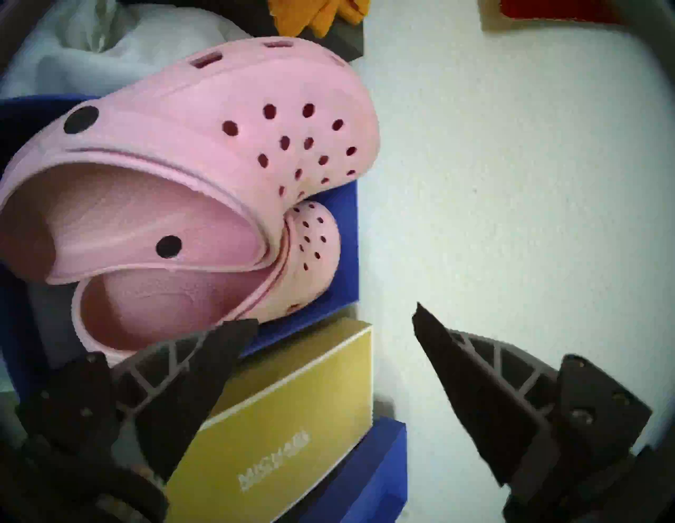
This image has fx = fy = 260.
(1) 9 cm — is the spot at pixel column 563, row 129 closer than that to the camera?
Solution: no
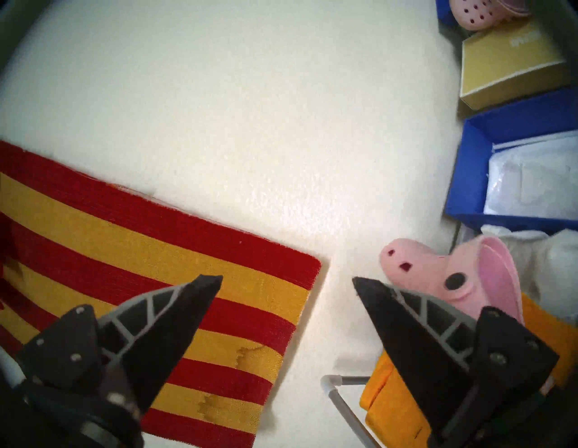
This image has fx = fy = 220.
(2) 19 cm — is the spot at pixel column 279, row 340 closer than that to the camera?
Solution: no
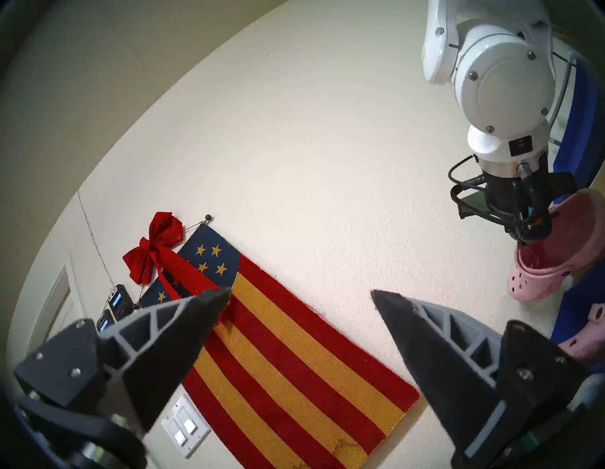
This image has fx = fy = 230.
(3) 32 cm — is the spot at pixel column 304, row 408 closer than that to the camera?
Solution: no
